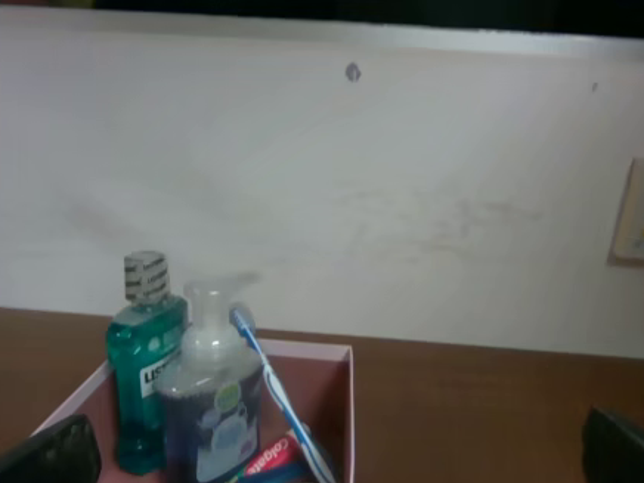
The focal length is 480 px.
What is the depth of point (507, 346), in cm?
64.9
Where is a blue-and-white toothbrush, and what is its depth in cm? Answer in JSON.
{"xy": [313, 455], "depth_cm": 36.1}
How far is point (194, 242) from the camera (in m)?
0.631
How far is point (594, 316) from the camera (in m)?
0.629
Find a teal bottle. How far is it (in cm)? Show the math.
Location: (146, 327)
Edge pixels: (124, 469), (157, 253)
Apparent span = sqrt((157 - 124)**2 + (469 - 253)**2) = 219 px
Real span ~ 17.3 cm
Distance from the camera = focal length * real span / apparent span = 480 * 17.3 / 219 = 37.9 cm
